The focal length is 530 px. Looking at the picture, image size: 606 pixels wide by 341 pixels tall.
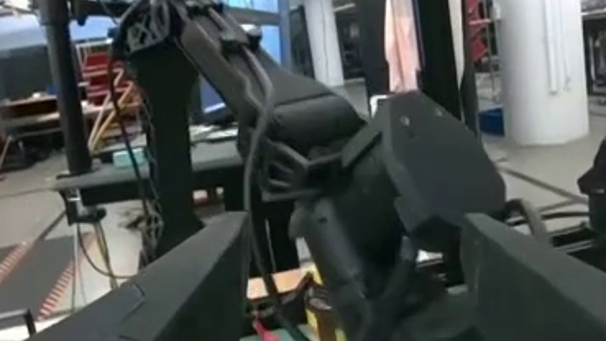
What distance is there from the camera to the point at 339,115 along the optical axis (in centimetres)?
34.9

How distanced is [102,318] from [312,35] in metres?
4.984

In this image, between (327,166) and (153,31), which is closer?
(327,166)

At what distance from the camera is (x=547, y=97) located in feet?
12.844

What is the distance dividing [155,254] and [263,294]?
0.189m

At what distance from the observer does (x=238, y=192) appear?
110.0cm

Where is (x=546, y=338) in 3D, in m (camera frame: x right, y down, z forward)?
(0.035, 0.024, 0.076)

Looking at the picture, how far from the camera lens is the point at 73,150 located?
114.3 centimetres

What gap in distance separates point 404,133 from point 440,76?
1.355ft

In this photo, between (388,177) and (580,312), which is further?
(388,177)

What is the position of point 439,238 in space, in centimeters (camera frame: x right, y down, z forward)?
(6.4, 3.2, 25.2)

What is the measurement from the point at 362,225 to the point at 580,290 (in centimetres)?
21.8

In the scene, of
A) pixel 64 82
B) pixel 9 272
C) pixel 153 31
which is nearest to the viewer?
pixel 153 31

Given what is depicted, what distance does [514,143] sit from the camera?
4.216 meters

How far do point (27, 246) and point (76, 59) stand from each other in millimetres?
3163

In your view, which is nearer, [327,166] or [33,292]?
[327,166]

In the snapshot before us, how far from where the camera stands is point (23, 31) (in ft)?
15.272

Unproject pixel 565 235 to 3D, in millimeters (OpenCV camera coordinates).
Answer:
(381, 94, 770)

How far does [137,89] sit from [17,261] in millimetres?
3587

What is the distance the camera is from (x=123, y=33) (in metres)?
0.485

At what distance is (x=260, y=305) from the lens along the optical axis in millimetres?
718

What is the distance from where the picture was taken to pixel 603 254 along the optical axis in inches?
28.66

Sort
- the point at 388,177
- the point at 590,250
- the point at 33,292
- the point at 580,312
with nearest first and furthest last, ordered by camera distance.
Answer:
the point at 580,312, the point at 388,177, the point at 590,250, the point at 33,292
